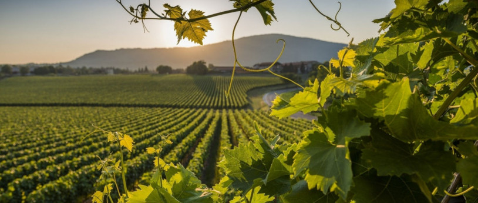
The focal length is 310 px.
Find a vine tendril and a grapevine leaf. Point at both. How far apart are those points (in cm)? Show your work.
Vine tendril: pixel (253, 70), depth ≈ 55.2 cm
Grapevine leaf: pixel (409, 159), depth ≈ 53.2 cm
Gap in the image plane ≈ 30.6 cm
Depth gap = 55.2 - 53.2 = 2.0 cm
Distance = √(gap in the image plane² + depth gap²) = √(30.6² + 2.0²) = 30.7 cm
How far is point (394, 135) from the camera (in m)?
0.534
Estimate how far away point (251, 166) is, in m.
0.555
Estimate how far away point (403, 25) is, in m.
0.553
